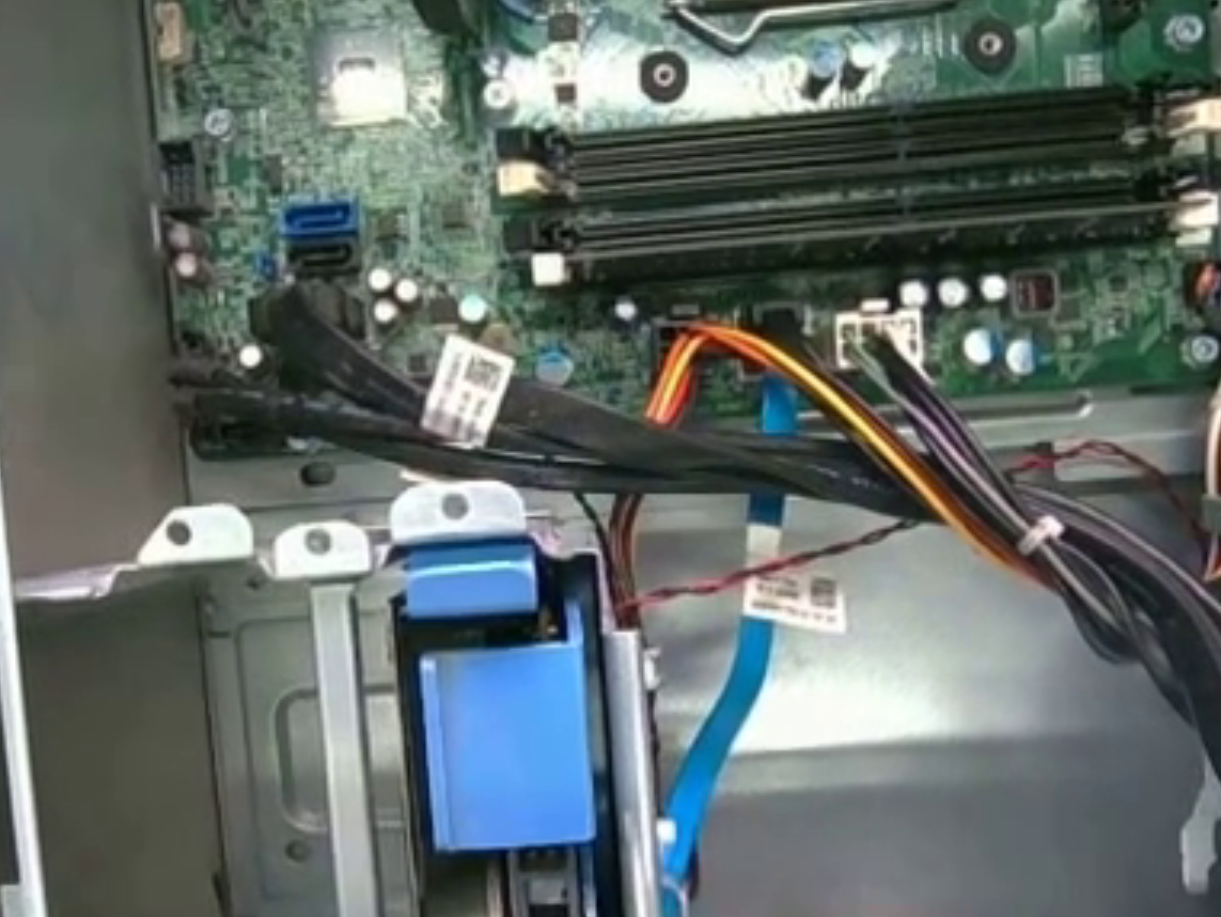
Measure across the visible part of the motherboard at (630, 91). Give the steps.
Physical size ≈ 24.0 cm
Endpoints: (158, 91), (1216, 91)
Size in the image = 1216 - 158 = 1058 px
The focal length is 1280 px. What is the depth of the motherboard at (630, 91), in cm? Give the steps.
Distance from the camera = focal length * physical size / size in the image = 1280 * 24.0 / 1058 = 29.0 cm
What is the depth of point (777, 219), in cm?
28.8
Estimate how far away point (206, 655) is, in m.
0.322
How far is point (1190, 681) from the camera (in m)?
0.223
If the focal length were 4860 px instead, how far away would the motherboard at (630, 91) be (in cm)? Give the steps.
Distance from the camera = focal length * physical size / size in the image = 4860 * 24.0 / 1058 = 110.2 cm
